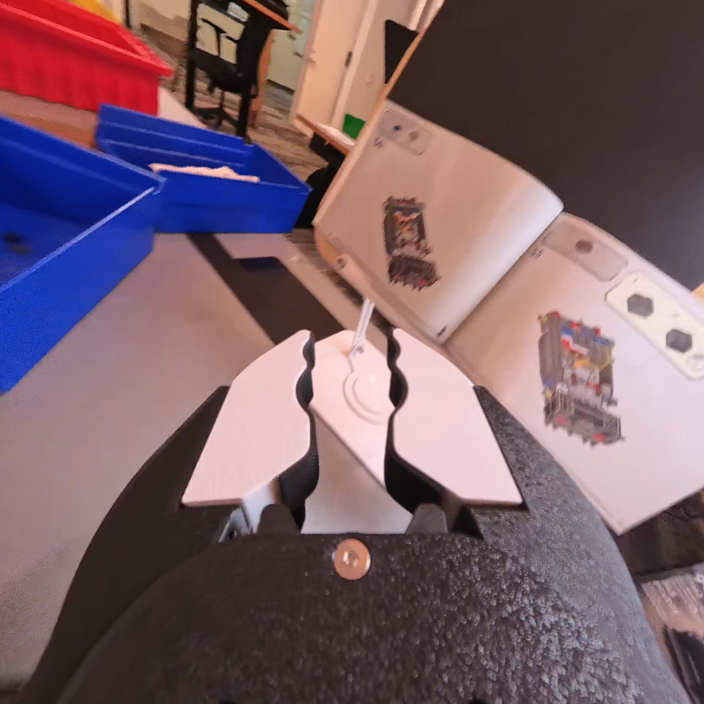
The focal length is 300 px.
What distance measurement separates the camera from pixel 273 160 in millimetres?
637

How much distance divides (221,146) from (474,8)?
55.5 cm

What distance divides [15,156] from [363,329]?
0.466 metres

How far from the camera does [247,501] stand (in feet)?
0.203

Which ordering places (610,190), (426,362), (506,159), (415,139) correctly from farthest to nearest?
1. (415,139)
2. (506,159)
3. (610,190)
4. (426,362)

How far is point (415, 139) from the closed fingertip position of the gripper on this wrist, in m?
0.207

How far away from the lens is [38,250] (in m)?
0.350

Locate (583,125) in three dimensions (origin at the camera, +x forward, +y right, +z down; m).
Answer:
(0.205, 0.161, -0.158)

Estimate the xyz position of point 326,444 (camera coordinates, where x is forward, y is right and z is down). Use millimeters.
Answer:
(333, -29, 104)

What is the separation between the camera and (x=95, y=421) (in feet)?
0.844

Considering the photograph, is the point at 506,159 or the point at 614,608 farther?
the point at 506,159

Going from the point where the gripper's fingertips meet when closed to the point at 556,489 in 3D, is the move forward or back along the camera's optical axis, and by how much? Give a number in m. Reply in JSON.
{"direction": "back", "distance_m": 0.080}

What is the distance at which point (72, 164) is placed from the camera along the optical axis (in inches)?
14.29

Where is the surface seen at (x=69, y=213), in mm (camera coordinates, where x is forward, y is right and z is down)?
(396, -379, -186)

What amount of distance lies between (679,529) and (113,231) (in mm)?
2755

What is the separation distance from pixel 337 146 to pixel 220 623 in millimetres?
2095

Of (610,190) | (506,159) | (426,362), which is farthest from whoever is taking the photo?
(506,159)

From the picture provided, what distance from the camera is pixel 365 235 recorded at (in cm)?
28.1

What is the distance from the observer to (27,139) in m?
0.344

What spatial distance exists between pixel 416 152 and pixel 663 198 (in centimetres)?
17.1

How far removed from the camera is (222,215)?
511mm

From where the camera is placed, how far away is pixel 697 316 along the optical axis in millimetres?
178

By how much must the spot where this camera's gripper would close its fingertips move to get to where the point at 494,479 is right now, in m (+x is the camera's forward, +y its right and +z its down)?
(-0.078, 0.032, 0.037)

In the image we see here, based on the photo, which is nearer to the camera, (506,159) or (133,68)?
(506,159)

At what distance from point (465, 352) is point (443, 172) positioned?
0.471 feet

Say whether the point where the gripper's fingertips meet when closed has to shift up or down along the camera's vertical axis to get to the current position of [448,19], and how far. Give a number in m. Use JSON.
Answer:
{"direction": "up", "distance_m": 0.267}

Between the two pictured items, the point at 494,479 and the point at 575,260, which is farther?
the point at 575,260
